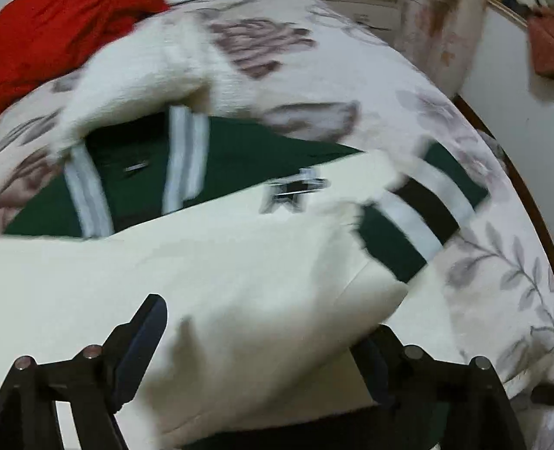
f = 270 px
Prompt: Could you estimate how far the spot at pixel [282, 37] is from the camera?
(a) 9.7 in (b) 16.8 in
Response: b

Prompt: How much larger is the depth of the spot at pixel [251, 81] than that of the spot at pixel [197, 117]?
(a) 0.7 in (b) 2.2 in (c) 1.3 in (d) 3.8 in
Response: d

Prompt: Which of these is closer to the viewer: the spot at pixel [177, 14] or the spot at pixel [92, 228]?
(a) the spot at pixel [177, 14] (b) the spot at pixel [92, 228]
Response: b

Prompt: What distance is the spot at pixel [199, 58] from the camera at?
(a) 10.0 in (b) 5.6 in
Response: a

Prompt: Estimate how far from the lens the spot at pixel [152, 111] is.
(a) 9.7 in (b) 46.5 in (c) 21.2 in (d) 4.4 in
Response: a

